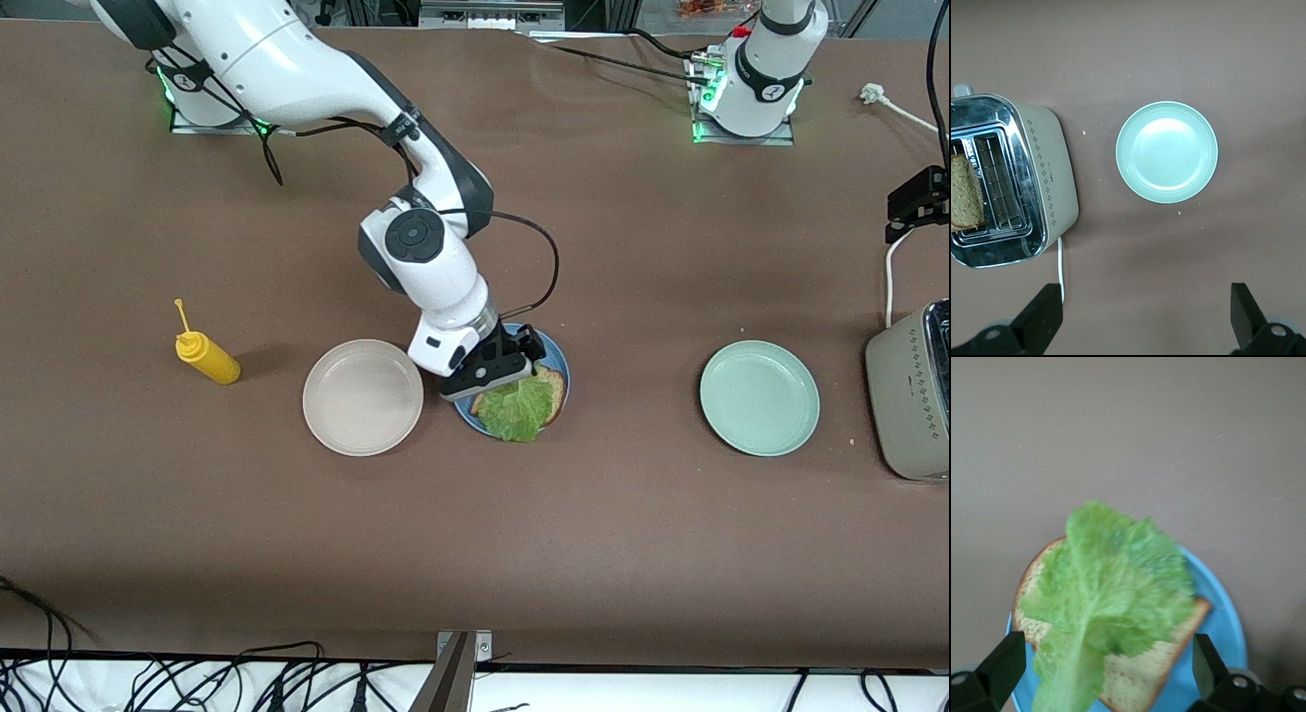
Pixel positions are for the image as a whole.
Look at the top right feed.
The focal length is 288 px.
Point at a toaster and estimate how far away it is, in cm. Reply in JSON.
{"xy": [1038, 171], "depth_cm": 41.9}
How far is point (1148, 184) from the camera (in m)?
0.583
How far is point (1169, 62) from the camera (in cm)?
55.9
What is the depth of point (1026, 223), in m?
0.419
